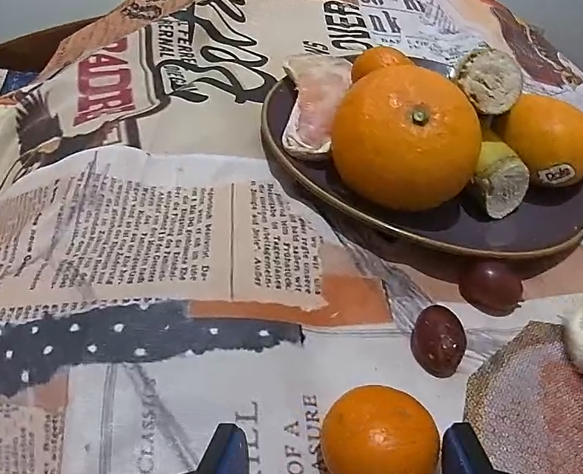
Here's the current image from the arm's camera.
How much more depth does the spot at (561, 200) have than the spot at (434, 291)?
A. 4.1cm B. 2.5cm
A
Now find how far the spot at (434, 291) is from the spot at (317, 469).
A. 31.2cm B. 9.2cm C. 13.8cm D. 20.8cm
B
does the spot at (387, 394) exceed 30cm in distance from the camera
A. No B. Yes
A
